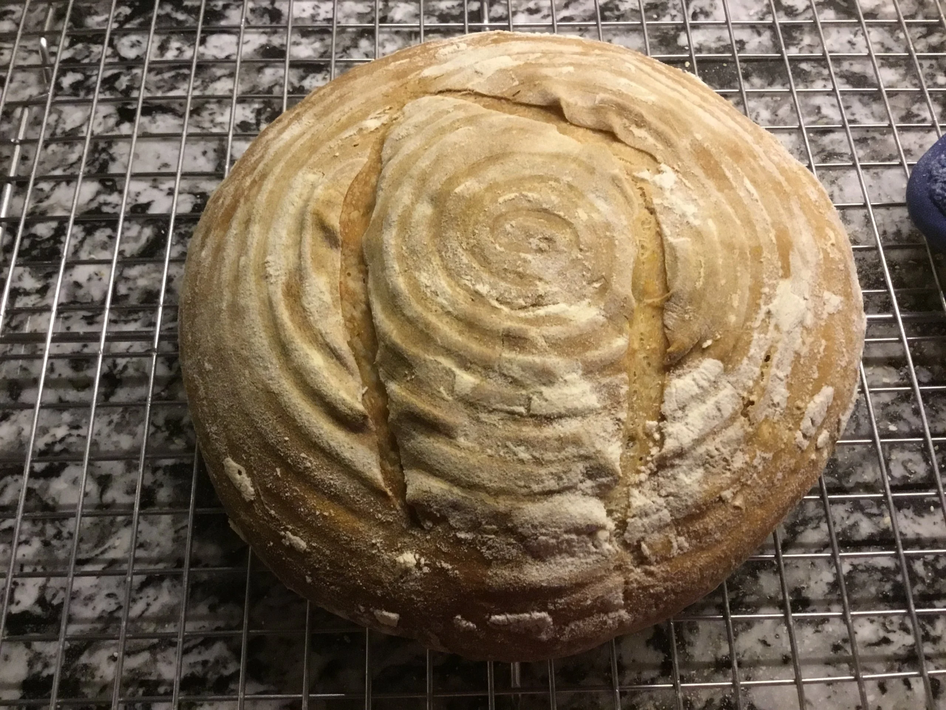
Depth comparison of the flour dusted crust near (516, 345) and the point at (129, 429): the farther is the point at (129, 429).
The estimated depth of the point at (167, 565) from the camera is 17.5 in.
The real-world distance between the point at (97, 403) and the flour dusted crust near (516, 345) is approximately 8.8 in.
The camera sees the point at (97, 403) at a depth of 18.6 in.
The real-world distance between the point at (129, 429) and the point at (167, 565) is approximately 2.6 in.
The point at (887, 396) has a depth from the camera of 18.8 in.
